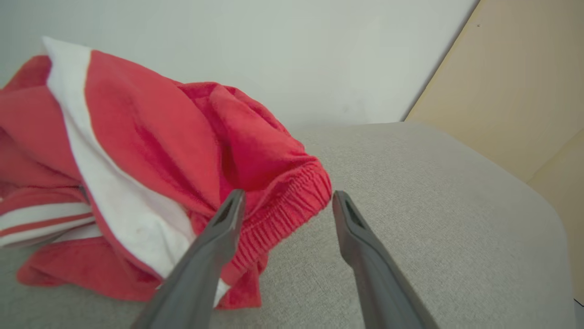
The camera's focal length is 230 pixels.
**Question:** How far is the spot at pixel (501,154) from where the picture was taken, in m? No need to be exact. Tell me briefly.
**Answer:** From where the picture was taken, the spot at pixel (501,154) is about 0.67 m away.

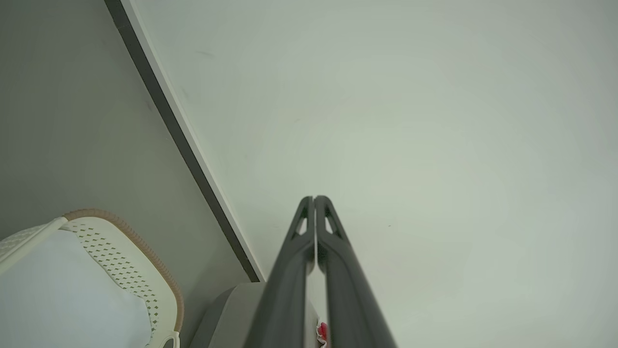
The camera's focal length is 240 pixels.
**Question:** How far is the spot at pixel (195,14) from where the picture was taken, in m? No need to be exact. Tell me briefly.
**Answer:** From where the picture was taken, the spot at pixel (195,14) is about 0.53 m away.

